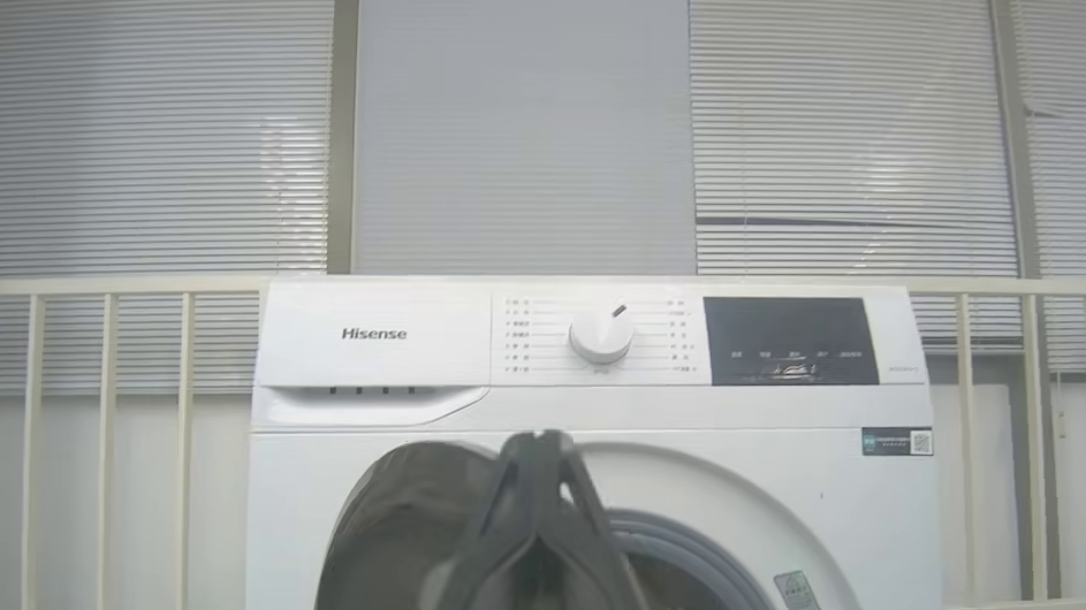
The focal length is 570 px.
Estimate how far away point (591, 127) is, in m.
1.321
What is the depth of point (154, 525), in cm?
118.9
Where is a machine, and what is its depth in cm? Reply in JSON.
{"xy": [731, 389], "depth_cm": 47.1}
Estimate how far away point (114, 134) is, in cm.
130.6
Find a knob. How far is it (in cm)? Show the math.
Location: (604, 332)
Opposite edges: (572, 347), (633, 325)
Size in the image = √((633 - 572)² + (347 - 325)²) = 65 px
Physical size ≈ 5.4 cm
Distance from the camera = focal length · physical size / size in the image = 570 · 5.4 / 65 = 47.4 cm
